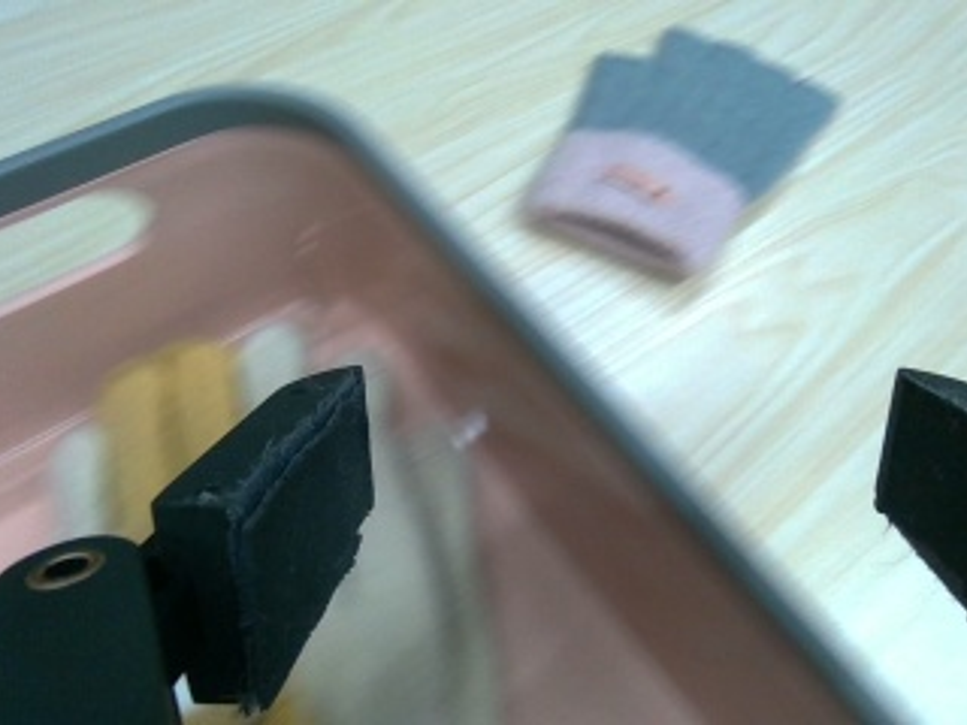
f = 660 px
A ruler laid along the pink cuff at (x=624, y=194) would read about 0.080 m.
